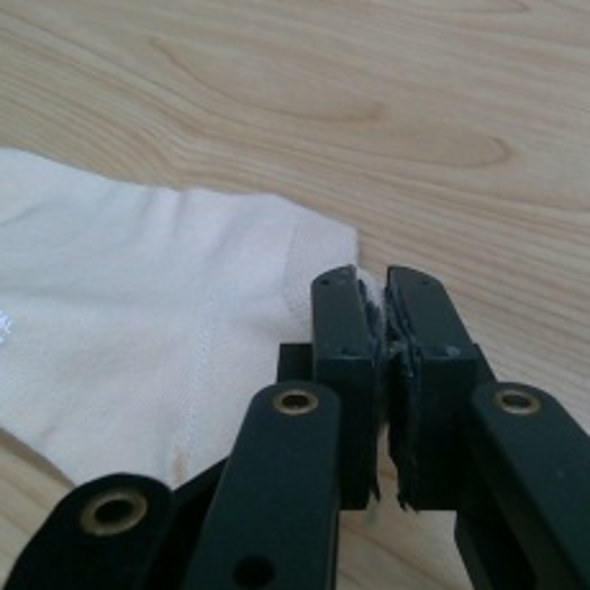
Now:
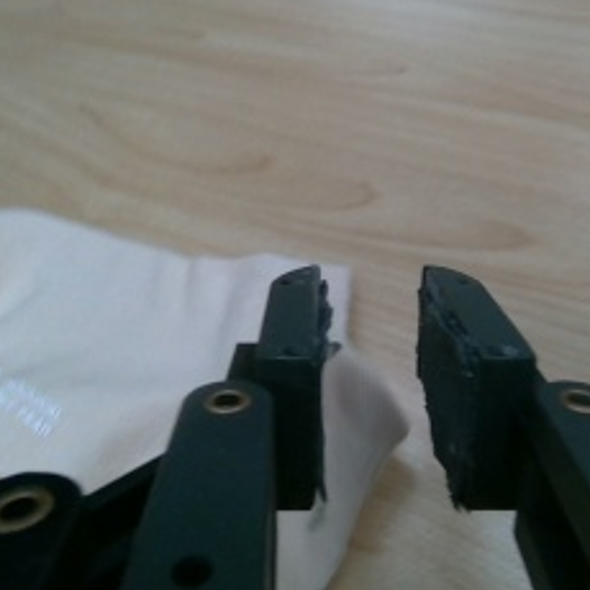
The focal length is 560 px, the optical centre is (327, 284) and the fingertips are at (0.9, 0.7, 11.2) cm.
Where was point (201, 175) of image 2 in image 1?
[304, 124]
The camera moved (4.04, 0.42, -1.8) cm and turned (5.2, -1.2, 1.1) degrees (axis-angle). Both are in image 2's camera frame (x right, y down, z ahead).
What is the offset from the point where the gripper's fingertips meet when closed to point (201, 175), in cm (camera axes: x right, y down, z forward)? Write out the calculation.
Same point in image 1: (304, 124)
Lens distortion: small
Without the rotation = (304, 124) rotated by (-5.2, 1.2, -1.1) degrees = (314, 178)
Shift in x = 314 - 201 = 113 px
Pixels from centre = 314 - 327 = -13 px
Depth = (focal length · move right - pixels from centre · move ahead) / shift = (560 · 4.04 - (-13) · (-1.8)) / 113 = (2262.4 - 23.4) / 113 = 2239 / 113 = 19.8 cm
Right of the camera = (x - centre x) · depth / focal length = (201 - 327) · 19.8 / 560 = -4.5 cm
Down from the camera = (y - centre y) · depth / focal length = (175 - 284) · 19.8 / 560 = -3.9 cm
Offset = (right, down, depth) - fingertips = (-4.5, -3.9, 19.8) - (0.9, 0.7, 11.2) = (-5.4, -4.6, 8.6) cm
Between the fingers? no
